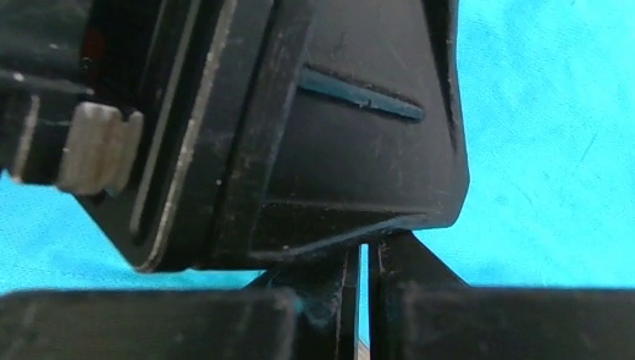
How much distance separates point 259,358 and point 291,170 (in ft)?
0.166

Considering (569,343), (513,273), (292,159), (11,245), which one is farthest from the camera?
(513,273)

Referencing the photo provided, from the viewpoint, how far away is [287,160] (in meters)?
0.082

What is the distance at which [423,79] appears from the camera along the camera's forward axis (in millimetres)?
98

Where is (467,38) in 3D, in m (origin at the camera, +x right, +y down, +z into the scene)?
(0.086, -0.081, 0.290)

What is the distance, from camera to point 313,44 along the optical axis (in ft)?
0.257

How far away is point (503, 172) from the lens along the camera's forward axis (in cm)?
28.3

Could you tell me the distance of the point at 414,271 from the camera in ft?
0.289

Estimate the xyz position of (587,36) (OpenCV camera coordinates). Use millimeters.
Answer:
(168, -89, 305)

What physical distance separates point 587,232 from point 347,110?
252 millimetres

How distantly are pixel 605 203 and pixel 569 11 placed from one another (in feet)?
0.392

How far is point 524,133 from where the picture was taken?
28.9 cm

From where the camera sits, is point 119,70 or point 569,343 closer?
point 569,343

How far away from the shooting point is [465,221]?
27.5 centimetres

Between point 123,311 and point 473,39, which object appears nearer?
point 123,311

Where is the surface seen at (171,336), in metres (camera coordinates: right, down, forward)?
(-0.009, 0.010, 0.035)

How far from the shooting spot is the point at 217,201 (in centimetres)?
6.2

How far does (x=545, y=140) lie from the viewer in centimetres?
29.0

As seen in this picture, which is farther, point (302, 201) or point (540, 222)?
point (540, 222)

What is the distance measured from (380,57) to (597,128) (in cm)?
26.1

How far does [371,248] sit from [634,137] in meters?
0.272

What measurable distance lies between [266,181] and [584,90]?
11.52 inches

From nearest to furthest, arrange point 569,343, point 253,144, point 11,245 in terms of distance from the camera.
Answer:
point 569,343 → point 253,144 → point 11,245
